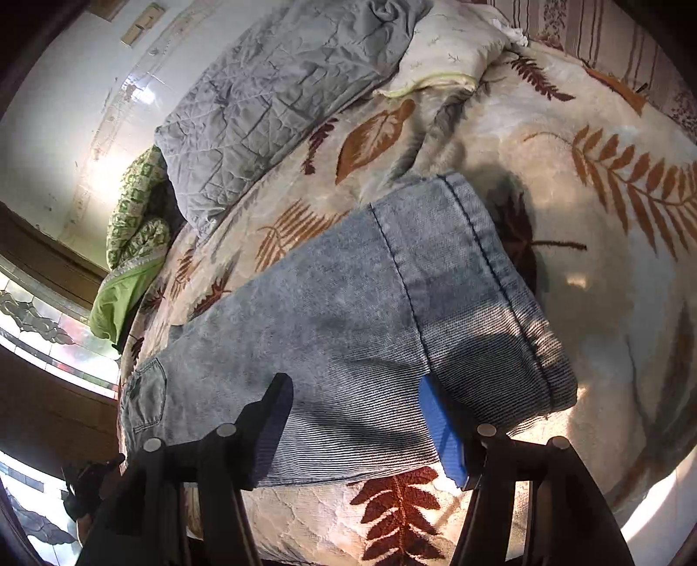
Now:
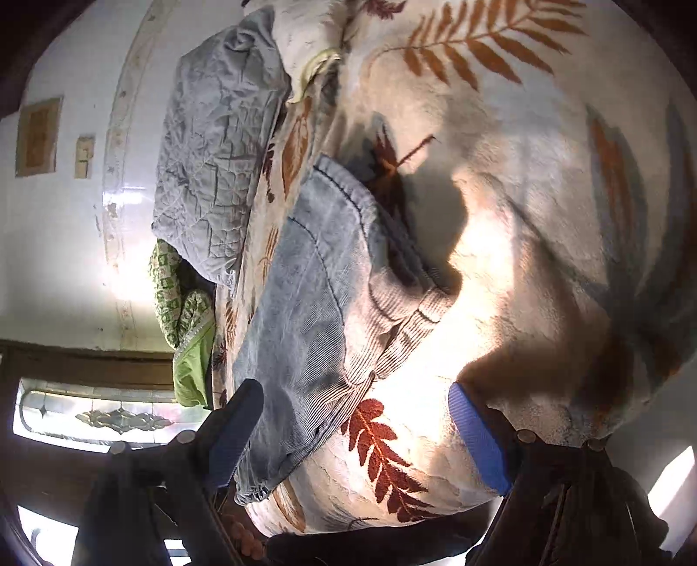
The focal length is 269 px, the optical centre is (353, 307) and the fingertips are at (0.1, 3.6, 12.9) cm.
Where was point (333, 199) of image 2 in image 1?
[449, 224]
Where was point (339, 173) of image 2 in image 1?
[472, 203]
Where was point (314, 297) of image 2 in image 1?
[380, 324]
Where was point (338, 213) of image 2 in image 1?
[453, 246]
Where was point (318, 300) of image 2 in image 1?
[388, 332]
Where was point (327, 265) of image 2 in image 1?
[415, 298]
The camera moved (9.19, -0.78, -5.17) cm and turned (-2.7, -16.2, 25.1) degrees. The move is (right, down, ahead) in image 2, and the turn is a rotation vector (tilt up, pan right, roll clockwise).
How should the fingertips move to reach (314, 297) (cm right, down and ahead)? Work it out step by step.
In image 1: (380, 324)
Lens distortion: small
With the camera's turn undone = (380, 324) rotated by (2.7, 16.2, -25.1) degrees = (461, 281)
Shift in x = 461 - 314 = 147 px
Pixels from centre = 461 - 353 = 108 px
Depth = (focal length * move right - pixels from centre * move ahead) / shift = (269 * 9.19 - 108 * (-5.17)) / 147 = (2472.11 - (-558.36)) / 147 = 3030.47 / 147 = 20.6 cm
Right of the camera = (x - centre x) * depth / focal length = (314 - 353) * 20.6 / 269 = -3.0 cm
Down from the camera = (y - centre y) * depth / focal length = (297 - 307) * 20.6 / 269 = -0.8 cm
From the fingertips = (right, down, depth) - fingertips = (-3.0, -0.8, 20.6) - (0.1, 3.6, 12.9) = (-3.1, -4.4, 7.7) cm
Would the fingertips close on that exact spot? no
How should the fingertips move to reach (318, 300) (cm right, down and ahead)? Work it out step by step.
In image 1: (388, 332)
Lens distortion: small
With the camera's turn undone = (388, 332) rotated by (2.7, 16.2, -25.1) degrees = (473, 285)
Shift in x = 473 - 318 = 155 px
Pixels from centre = 473 - 353 = 120 px
Depth = (focal length * move right - pixels from centre * move ahead) / shift = (269 * 9.19 - 120 * (-5.17)) / 155 = (2472.11 - (-620.4)) / 155 = 3092.51 / 155 = 20.0 cm
Right of the camera = (x - centre x) * depth / focal length = (318 - 353) * 20.0 / 269 = -2.6 cm
Down from the camera = (y - centre y) * depth / focal length = (300 - 307) * 20.0 / 269 = -0.5 cm
From the fingertips = (right, down, depth) - fingertips = (-2.6, -0.5, 20.0) - (0.1, 3.6, 12.9) = (-2.7, -4.1, 7.1) cm
Would the fingertips close on that exact spot? no
